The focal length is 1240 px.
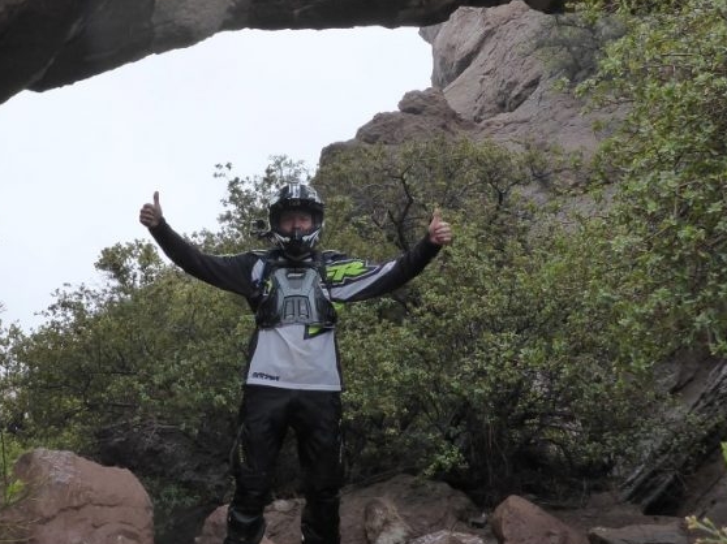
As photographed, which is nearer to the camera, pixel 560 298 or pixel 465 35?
pixel 560 298

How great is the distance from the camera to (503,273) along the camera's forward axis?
15.2m

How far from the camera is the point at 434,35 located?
148 ft

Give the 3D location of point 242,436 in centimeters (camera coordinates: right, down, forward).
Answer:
(-61, 82, 626)

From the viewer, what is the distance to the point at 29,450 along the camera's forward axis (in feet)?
41.2

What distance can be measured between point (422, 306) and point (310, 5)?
13.4 ft

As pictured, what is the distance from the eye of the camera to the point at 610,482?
53.3 feet

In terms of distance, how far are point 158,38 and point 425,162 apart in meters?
6.39

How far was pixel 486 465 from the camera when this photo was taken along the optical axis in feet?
52.5

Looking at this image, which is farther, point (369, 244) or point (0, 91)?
point (369, 244)

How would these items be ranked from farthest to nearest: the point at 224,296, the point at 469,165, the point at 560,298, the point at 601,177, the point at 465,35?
the point at 465,35
the point at 469,165
the point at 224,296
the point at 560,298
the point at 601,177

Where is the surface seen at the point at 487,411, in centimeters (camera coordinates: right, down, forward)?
(150, 168, 1534)

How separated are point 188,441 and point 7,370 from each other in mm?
2872

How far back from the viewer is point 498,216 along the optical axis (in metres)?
18.6

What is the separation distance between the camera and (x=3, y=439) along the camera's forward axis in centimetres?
513

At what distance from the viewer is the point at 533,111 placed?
101ft

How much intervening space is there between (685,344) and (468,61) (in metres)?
31.2

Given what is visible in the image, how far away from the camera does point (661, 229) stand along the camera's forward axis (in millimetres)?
7556

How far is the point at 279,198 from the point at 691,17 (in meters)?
3.36

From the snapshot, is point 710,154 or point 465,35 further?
point 465,35

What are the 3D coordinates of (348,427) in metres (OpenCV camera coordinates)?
(-0.21, 2.06, 16.73)

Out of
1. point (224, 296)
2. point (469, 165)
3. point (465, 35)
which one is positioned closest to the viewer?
point (224, 296)

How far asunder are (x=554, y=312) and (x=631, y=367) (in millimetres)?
6535
